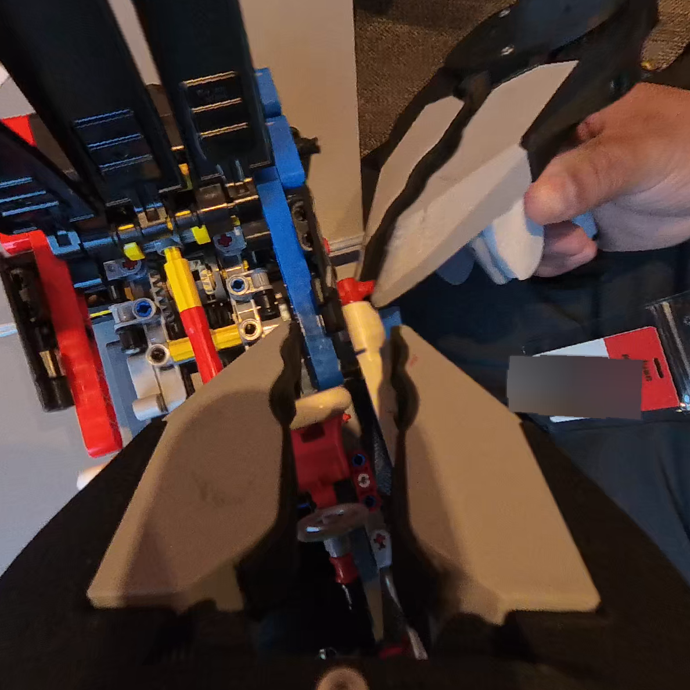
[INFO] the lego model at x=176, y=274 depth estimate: 5.7 inches
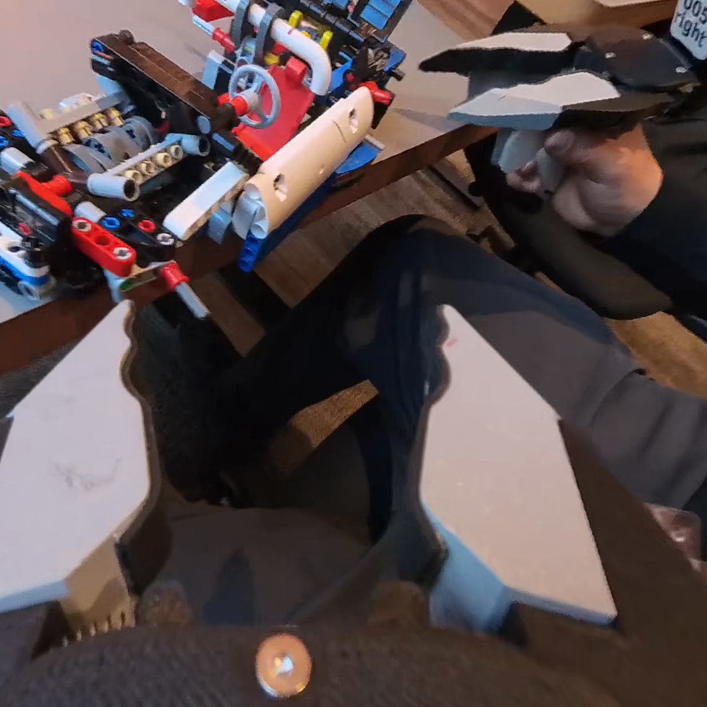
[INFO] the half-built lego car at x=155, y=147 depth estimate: 6.3 inches
